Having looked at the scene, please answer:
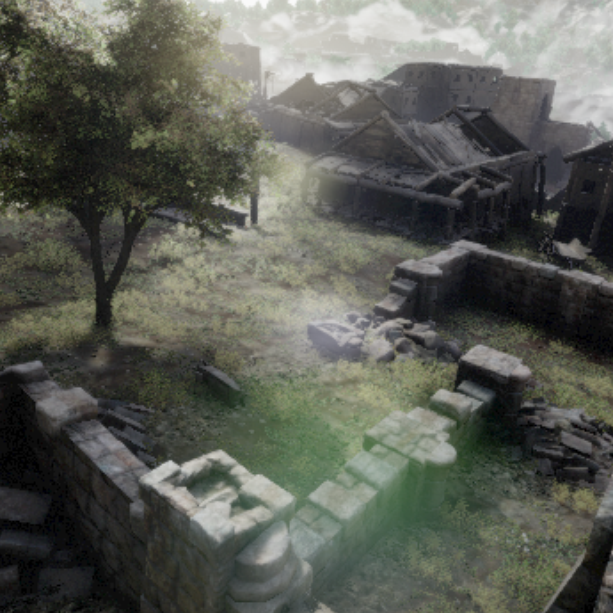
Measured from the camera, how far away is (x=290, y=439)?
13.6m

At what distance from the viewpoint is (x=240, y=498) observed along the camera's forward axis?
7.41 meters

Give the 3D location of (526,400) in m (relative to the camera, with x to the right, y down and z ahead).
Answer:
(6.37, 2.64, 16.84)

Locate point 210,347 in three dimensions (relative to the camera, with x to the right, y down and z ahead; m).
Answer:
(-2.73, 1.09, 16.42)

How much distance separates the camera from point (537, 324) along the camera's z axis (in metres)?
24.1

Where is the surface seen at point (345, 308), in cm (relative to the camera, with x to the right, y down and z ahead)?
(147, -2, 2156)

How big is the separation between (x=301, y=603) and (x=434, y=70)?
78.3m

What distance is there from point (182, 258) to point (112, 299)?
209 inches

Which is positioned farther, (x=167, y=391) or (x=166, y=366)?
(x=166, y=366)

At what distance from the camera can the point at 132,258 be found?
21761mm

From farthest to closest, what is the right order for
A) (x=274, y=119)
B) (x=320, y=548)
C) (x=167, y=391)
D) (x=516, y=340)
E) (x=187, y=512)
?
(x=274, y=119) > (x=516, y=340) > (x=167, y=391) > (x=320, y=548) > (x=187, y=512)

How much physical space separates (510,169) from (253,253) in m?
24.9

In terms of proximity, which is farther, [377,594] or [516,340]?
[516,340]

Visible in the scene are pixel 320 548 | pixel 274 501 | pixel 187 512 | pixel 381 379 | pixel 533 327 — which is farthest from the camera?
pixel 533 327

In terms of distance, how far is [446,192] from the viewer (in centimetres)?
3492

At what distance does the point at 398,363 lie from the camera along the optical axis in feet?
58.6

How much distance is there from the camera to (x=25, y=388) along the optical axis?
963cm

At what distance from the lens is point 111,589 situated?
29.6 feet

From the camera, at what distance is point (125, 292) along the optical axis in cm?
1909

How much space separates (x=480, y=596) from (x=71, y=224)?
65.8 feet

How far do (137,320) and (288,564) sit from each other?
482 inches

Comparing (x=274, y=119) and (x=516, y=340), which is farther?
(x=274, y=119)

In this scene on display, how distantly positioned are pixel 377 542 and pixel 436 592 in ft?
4.93
